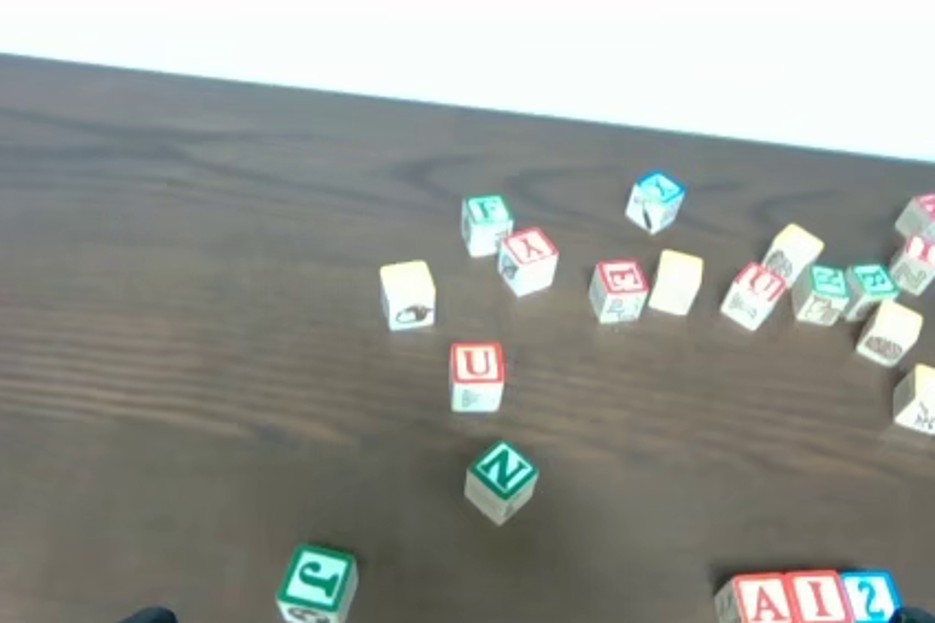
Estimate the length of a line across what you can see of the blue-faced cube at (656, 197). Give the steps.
Physical size ≈ 4.2 cm
Edge pixels: (642, 226), (667, 176)
Apparent size = √((667 − 642)² + (226 − 176)²) = 56 px
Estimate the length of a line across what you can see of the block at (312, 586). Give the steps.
Physical size ≈ 3.5 cm
Edge pixels: (285, 577), (354, 600)
Apparent size = √((354 − 285)² + (600 − 577)²) = 73 px
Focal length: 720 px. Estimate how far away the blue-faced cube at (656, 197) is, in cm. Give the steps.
Depth = focal length × physical size / apparent size = 720 × 4.2 / 56 = 54.0 cm
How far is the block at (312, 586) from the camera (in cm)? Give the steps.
Depth = focal length × physical size / apparent size = 720 × 3.5 / 73 = 34.5 cm
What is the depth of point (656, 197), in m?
0.544
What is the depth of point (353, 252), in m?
0.513
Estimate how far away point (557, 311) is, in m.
0.504
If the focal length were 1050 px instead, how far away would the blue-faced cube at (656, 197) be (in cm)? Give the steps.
Depth = focal length × physical size / apparent size = 1050 × 4.2 / 56 = 78.8 cm
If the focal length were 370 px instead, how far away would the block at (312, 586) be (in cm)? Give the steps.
Depth = focal length × physical size / apparent size = 370 × 3.5 / 73 = 17.7 cm
